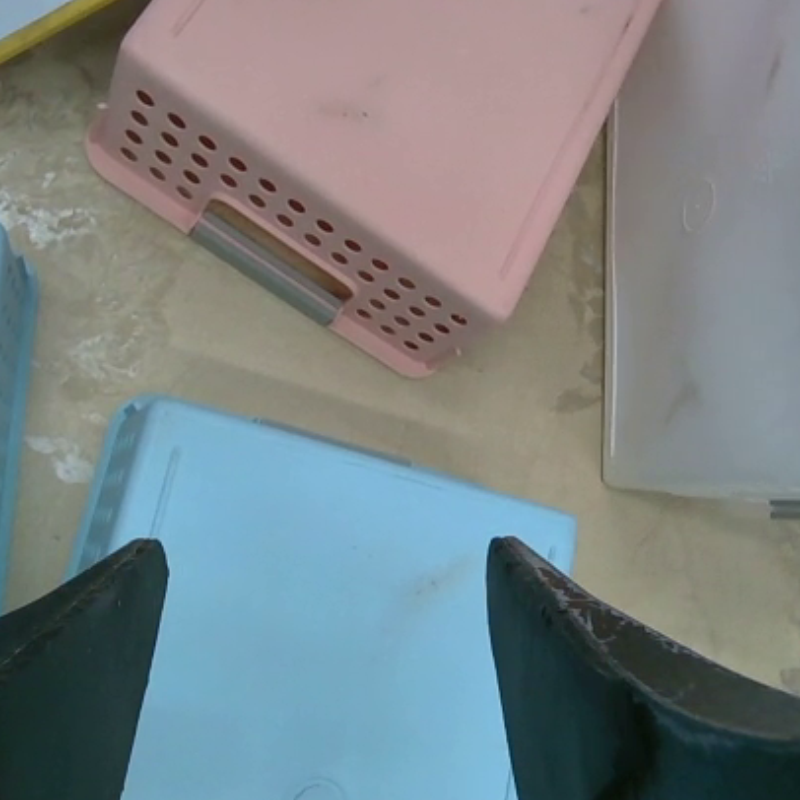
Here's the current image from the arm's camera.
If the gripper moves 80 mm in the direction it points, is it still short of the white perforated rectangular basket at (797, 335), or not? (Y/N)
Answer: Y
How far ahead of the fingertips, in the direction they point, is the blue plastic basket at (320, 749)?
Answer: That'd be 21 mm.
